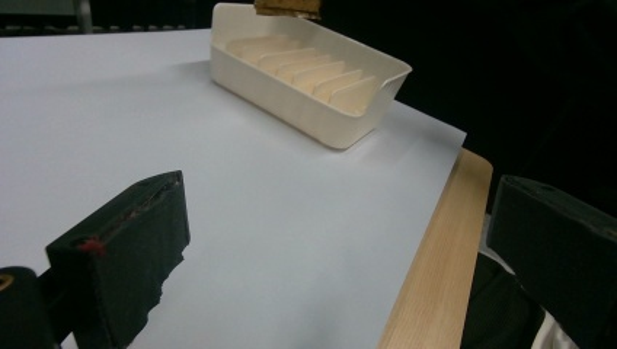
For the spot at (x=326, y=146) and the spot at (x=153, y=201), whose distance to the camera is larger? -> The spot at (x=326, y=146)
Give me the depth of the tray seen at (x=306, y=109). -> Approximately 13.7 inches
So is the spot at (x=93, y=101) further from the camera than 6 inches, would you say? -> Yes
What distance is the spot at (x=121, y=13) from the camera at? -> Approximately 80.9 inches
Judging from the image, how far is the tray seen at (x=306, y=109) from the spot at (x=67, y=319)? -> Approximately 12.3 inches
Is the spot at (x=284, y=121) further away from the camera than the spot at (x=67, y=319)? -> Yes
